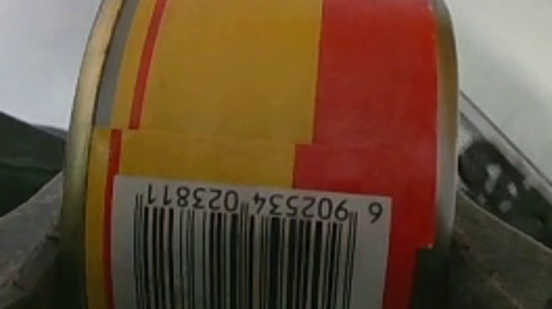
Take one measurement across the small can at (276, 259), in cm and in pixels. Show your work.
Actual size ~ 4.3 cm
Opposite edges: (63, 241), (442, 274)
Size in pixels = sqrt((442 - 63)**2 + (274 - 241)**2) = 380 px
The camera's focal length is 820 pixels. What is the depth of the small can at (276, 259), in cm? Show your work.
Depth = focal length * actual size / size in pixels = 820 * 4.3 / 380 = 9.3 cm
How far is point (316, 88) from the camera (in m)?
0.095
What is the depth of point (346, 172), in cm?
9.0
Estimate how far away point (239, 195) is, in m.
0.090
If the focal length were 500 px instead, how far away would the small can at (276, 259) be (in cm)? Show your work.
Depth = focal length * actual size / size in pixels = 500 * 4.3 / 380 = 5.7 cm
